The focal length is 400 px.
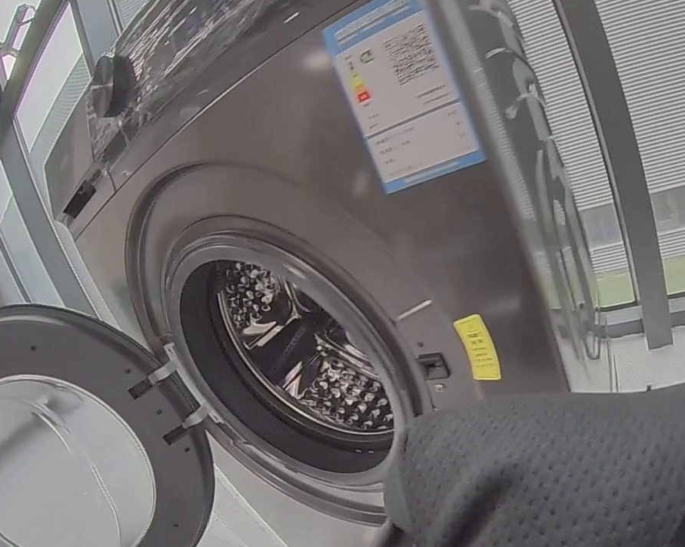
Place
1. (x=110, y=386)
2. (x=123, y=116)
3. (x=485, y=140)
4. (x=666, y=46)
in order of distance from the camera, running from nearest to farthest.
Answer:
(x=485, y=140)
(x=123, y=116)
(x=110, y=386)
(x=666, y=46)

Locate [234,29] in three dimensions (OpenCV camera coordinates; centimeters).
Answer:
(-8.0, -16.4, 25.2)

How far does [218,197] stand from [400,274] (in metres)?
0.178

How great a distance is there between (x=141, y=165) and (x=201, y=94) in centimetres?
12.2

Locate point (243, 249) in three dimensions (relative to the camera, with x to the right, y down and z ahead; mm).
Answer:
(-86, -21, 352)

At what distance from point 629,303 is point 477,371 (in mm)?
893

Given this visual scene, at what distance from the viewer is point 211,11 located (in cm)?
25.4

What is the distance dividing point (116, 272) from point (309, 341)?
1.211 ft

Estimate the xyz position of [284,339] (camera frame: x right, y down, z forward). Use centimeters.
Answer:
(-10.8, 12.0, 73.3)

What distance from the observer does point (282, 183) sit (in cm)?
29.8

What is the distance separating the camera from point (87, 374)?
0.486 m

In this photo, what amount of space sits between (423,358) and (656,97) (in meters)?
0.879

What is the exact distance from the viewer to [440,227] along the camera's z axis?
241 millimetres

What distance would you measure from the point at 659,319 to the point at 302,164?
2.958 ft

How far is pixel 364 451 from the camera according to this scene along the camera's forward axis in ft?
1.606

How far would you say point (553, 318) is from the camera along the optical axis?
0.229m

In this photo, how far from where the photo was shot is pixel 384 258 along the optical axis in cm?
27.8

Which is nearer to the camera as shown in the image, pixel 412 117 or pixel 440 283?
pixel 412 117

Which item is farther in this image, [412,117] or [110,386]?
[110,386]

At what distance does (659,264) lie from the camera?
68.6 centimetres

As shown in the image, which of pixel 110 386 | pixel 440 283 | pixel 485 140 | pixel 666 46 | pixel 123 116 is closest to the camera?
pixel 485 140

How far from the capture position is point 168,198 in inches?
15.17
